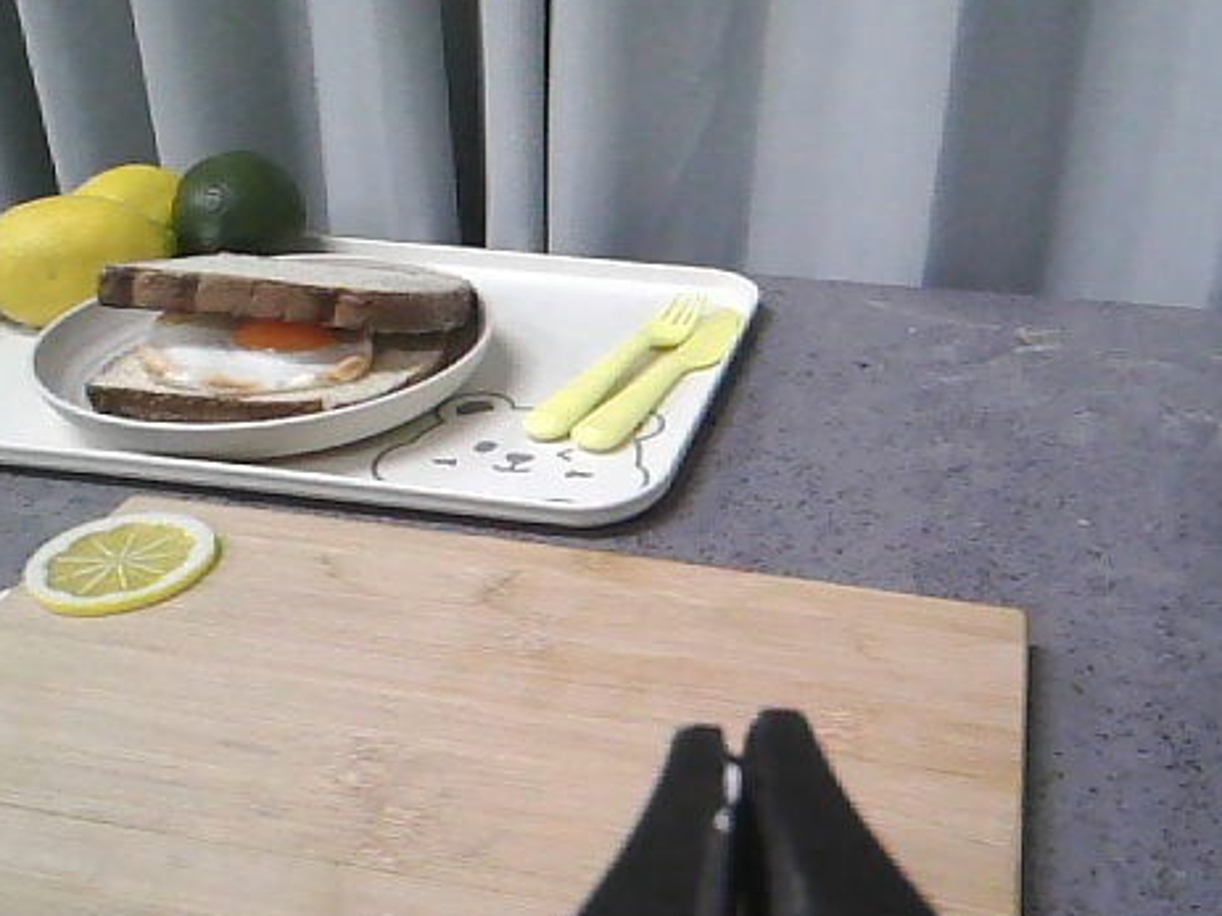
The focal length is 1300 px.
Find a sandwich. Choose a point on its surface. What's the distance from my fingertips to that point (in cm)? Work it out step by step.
Where the fingertips would meet: at (761, 817), depth ≈ 11.7 cm
Sandwich: at (252, 339), depth ≈ 57.2 cm
Forward = object depth - fingertip depth = 57.2 - 11.7 = 45.5 cm
Right of the fingertips ≈ -21.2 cm
Down from the fingertips ≈ -8.5 cm
Total distance = √(forward² + right² + down²) = √(45.5² + (-21.2)² + (-8.5)²) = 50.9 cm
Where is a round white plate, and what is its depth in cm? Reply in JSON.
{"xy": [69, 352], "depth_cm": 59.8}
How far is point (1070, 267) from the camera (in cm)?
75.2
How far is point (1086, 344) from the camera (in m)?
0.668
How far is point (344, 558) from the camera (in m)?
0.446
